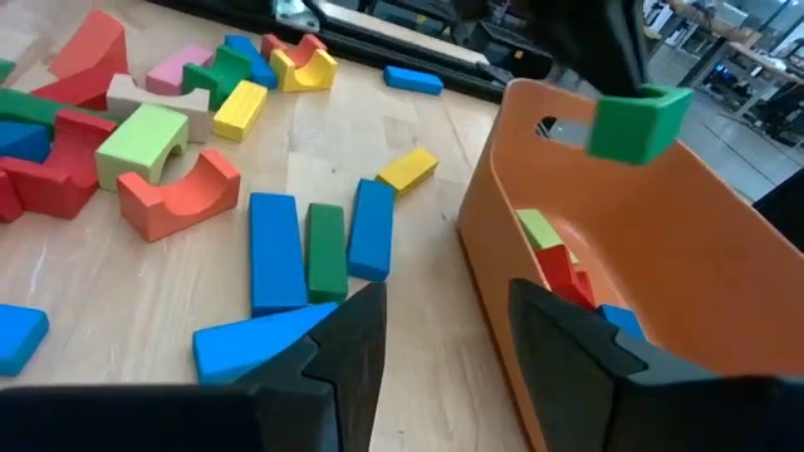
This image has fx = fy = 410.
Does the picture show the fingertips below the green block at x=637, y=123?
yes
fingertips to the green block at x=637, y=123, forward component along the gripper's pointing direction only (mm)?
105
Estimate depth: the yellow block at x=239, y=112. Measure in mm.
320
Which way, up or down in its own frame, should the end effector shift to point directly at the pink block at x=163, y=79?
up
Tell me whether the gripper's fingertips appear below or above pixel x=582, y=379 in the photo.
above
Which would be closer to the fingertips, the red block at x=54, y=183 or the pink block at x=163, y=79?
red block
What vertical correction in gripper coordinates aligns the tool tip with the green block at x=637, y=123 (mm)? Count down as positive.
-34
